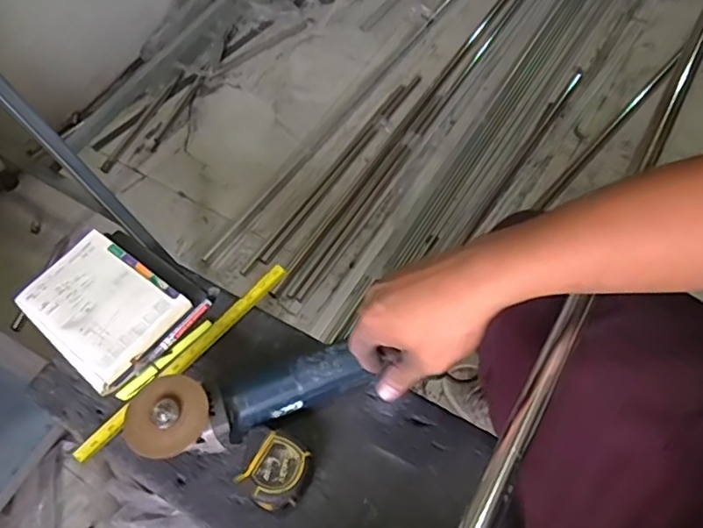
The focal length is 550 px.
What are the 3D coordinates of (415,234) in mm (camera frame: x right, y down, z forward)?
(145, -66, 1246)

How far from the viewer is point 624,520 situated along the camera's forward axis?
430 mm

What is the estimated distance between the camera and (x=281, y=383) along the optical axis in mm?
622

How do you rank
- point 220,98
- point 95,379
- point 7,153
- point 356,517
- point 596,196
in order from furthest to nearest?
point 220,98
point 7,153
point 95,379
point 356,517
point 596,196

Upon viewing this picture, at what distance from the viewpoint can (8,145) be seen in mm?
1099

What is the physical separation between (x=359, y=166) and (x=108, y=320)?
2.569ft

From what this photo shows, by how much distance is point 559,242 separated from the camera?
38.2 cm

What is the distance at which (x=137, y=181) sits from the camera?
1359mm

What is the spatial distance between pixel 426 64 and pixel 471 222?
0.52 metres

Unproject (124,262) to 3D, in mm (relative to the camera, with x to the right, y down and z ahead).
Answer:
(-314, -2, 762)

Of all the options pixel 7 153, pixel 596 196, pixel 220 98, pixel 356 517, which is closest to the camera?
pixel 596 196

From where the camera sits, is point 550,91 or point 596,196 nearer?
point 596,196

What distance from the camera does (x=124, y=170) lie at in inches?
54.25

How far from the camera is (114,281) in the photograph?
745 millimetres

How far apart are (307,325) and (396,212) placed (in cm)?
33.2

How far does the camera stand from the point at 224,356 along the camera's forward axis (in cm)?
70.2

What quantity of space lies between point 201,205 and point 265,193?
155mm

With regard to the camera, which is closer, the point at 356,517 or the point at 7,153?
the point at 356,517

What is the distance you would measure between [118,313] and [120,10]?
41.37 inches

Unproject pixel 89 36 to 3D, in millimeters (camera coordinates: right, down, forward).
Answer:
(-673, -585, 1420)

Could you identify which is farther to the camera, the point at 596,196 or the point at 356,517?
the point at 356,517

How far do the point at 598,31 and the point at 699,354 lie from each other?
129.6 cm

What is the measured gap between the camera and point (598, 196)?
1.248 ft
